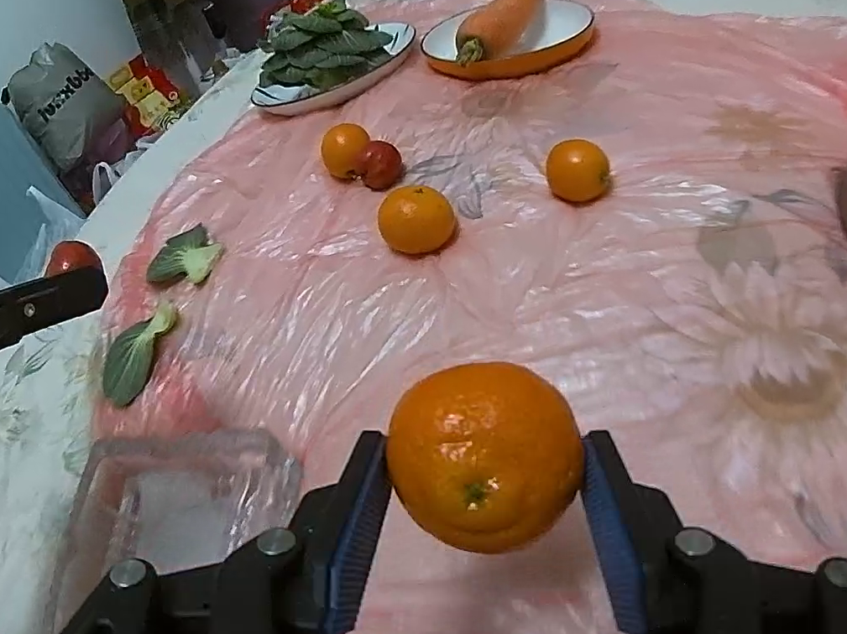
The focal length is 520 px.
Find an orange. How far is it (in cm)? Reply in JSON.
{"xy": [482, 440], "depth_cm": 9.7}
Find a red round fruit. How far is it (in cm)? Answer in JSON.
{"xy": [71, 255], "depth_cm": 16.4}
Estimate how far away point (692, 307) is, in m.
0.227
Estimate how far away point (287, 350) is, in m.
0.270
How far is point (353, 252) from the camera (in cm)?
30.8
